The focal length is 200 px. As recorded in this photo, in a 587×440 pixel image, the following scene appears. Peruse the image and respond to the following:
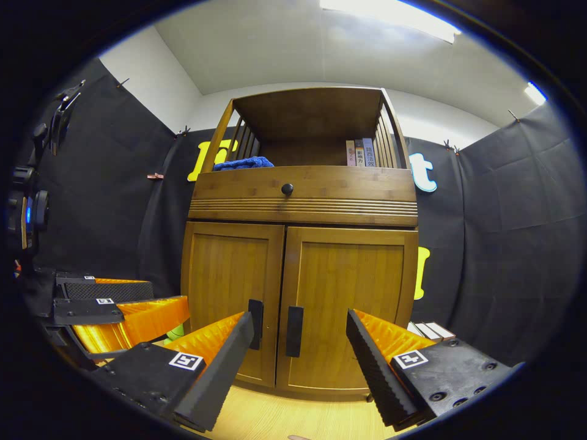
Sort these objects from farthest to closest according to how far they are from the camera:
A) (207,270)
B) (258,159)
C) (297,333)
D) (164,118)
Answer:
(164,118) > (258,159) > (207,270) > (297,333)

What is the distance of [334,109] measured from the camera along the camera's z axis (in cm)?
66.5

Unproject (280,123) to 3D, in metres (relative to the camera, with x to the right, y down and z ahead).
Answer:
(-0.062, -0.499, 0.797)

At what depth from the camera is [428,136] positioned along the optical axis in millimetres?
1131

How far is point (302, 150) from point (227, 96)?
1.632 metres

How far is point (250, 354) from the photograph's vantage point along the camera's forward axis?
36.1 cm

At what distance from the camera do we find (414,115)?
1.273m

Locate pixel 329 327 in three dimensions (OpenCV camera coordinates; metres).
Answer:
(0.074, 0.250, 0.343)

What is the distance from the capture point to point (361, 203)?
39.0cm

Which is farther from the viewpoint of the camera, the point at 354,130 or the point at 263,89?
the point at 263,89

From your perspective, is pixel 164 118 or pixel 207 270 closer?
pixel 207 270

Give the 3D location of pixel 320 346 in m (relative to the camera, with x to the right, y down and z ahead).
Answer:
(0.055, 0.307, 0.336)

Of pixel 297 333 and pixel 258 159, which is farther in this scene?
pixel 258 159

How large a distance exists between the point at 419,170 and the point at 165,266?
1534 mm

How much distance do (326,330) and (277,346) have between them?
12.6 centimetres

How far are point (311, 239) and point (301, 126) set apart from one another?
2.205ft

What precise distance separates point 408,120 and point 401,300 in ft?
5.416

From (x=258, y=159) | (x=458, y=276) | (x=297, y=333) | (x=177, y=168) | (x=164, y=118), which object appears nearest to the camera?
(x=297, y=333)

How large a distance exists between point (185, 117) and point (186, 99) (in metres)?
0.268

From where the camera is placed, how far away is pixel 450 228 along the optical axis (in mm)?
835

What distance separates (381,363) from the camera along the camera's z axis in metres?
0.063

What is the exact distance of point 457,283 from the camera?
2.499ft

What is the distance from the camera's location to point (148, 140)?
805 millimetres
